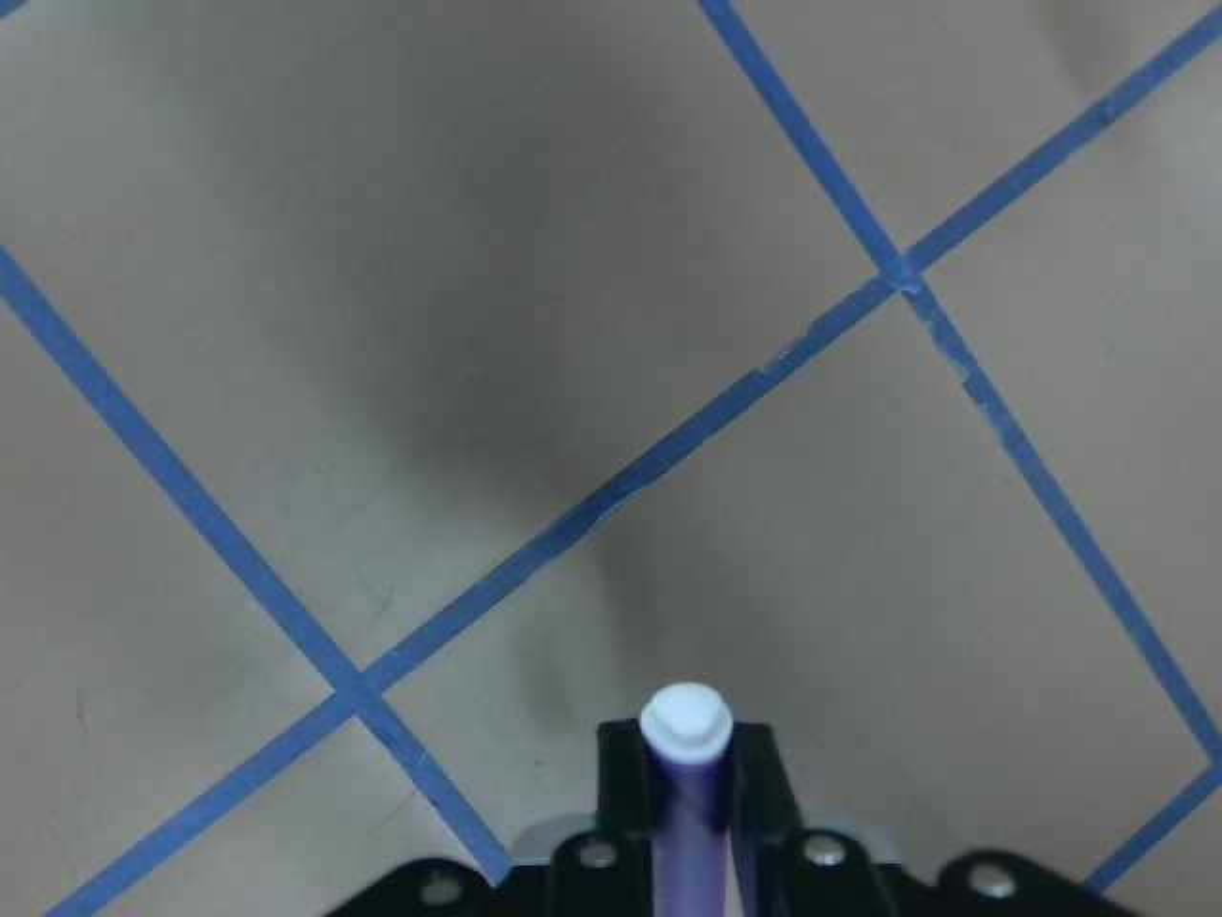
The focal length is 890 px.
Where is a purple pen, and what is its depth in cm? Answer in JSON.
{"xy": [684, 721], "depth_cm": 15.0}
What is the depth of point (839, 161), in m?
0.317
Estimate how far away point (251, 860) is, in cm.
29.5
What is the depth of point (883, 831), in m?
0.332
